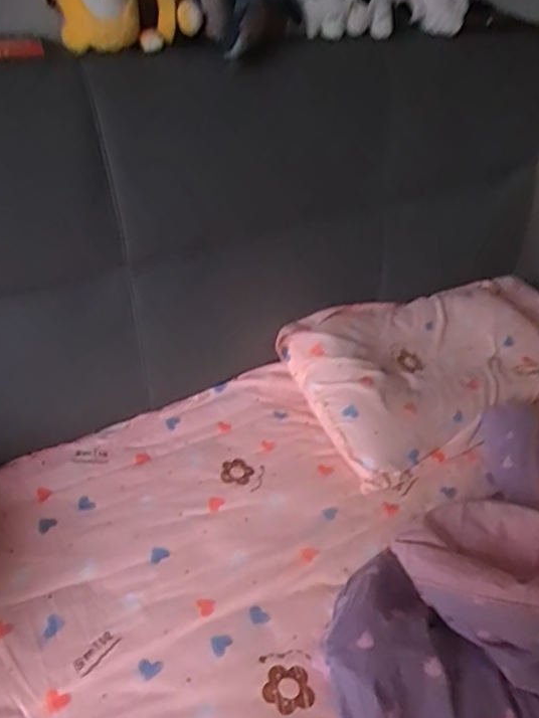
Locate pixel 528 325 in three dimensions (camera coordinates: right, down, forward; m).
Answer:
(0.645, -0.084, 1.434)

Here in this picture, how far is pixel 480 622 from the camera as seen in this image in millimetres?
754

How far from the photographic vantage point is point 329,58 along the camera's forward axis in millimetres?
1140

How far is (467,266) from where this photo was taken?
1565 millimetres

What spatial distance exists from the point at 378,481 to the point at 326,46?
0.852m

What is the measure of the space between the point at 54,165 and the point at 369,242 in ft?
2.351

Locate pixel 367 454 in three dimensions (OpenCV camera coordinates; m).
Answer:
(0.188, 0.182, 1.112)

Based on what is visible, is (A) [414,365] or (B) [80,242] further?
(A) [414,365]

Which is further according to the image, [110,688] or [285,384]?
[285,384]

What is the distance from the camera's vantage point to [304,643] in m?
0.856

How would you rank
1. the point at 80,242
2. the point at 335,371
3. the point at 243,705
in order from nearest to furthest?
the point at 243,705 < the point at 80,242 < the point at 335,371

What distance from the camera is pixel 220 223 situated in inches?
45.05

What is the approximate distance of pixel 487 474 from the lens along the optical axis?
3.653ft

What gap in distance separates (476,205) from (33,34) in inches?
42.87

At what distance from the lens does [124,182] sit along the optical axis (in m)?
0.965

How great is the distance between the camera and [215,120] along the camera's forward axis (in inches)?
39.77

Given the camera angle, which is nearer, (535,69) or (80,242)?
(80,242)

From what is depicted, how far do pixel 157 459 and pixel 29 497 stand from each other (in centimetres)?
23.5

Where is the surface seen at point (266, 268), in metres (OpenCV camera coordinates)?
(-0.005, -0.197, 1.260)

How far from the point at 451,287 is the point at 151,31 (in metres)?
0.969

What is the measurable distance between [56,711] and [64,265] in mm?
694

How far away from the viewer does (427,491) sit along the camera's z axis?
1103mm

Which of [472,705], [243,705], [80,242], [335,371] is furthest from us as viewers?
[335,371]
